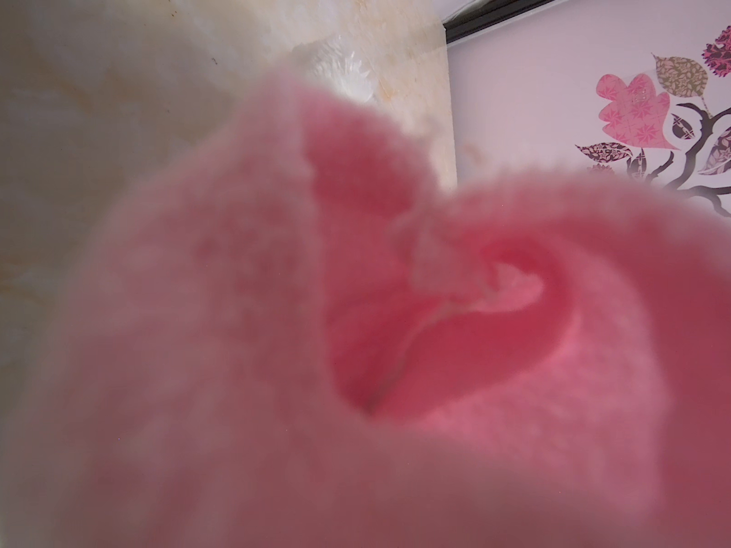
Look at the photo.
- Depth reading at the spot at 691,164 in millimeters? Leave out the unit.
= 495
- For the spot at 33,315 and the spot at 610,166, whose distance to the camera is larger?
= spot at 610,166
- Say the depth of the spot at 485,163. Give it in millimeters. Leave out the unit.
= 689
